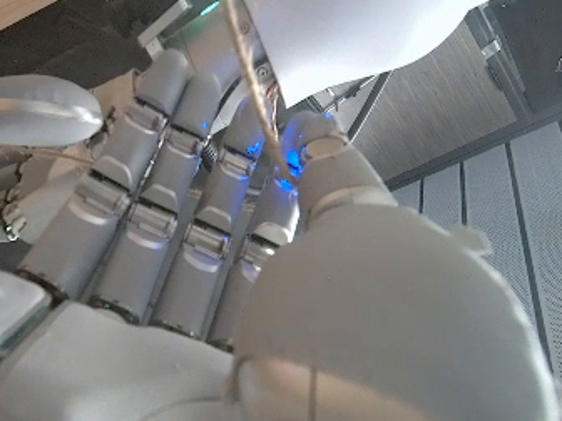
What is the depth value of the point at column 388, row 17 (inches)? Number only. 7.7
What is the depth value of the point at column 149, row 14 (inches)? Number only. 7.3
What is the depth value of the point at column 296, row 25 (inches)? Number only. 7.6
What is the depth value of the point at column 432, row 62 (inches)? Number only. 82.4
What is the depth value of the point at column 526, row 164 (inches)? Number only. 79.9
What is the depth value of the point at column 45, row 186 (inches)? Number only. 7.9
